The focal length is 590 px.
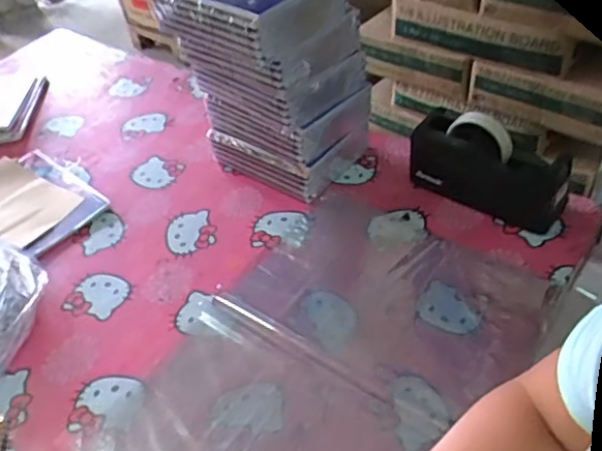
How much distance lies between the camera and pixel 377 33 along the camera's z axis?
1.97m

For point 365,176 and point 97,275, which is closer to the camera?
point 97,275

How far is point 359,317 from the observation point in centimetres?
71.1

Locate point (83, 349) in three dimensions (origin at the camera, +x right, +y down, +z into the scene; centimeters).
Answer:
(-26.4, 15.0, 72.1)

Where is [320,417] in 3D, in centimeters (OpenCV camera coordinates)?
(2.0, 20.2, 62.5)

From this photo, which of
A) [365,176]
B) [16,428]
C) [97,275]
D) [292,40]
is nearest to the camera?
[16,428]

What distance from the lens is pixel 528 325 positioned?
68.1cm

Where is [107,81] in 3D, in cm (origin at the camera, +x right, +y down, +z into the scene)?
(-38.5, -28.7, 118.0)

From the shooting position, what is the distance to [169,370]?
682 mm

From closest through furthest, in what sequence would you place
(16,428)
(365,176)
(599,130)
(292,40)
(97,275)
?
(16,428) < (292,40) < (97,275) < (365,176) < (599,130)

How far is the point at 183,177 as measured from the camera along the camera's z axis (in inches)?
36.85

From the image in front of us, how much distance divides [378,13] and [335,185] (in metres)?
1.22

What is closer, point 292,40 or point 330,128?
point 292,40

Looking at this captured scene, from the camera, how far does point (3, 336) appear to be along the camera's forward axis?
703 mm

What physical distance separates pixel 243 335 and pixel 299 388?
0.322ft

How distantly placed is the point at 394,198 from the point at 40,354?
509 mm

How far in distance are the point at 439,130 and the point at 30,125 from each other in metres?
0.73

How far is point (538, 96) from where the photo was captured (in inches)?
62.82

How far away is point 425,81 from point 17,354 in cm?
145.2

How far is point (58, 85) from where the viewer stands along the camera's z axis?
115.9cm

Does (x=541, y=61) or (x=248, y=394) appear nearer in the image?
(x=248, y=394)

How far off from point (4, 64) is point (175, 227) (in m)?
0.63

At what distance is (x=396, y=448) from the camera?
59.1cm
